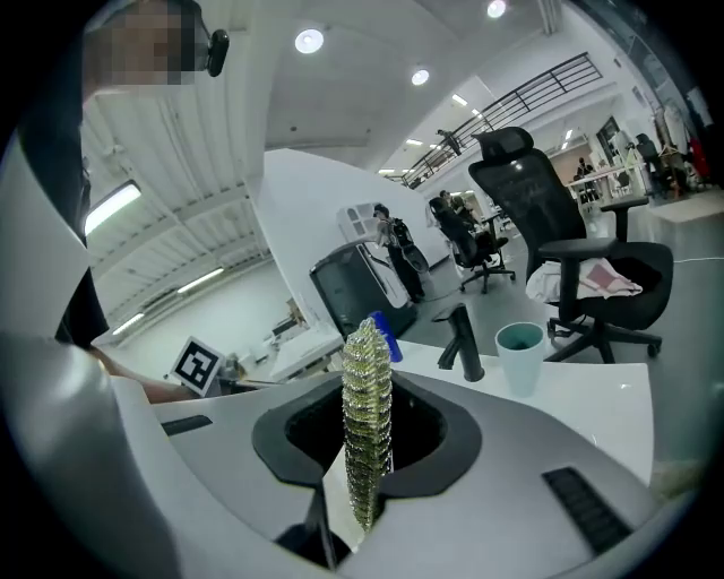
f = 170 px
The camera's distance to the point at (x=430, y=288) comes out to 2.56 m.
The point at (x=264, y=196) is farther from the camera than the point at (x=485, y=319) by 0.38 m.
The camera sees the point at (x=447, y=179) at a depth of 4.49 m.
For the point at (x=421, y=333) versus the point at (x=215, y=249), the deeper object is the point at (x=215, y=249).
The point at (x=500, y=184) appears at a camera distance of 0.54 m.
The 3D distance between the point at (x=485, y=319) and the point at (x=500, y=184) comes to 1.07 m.
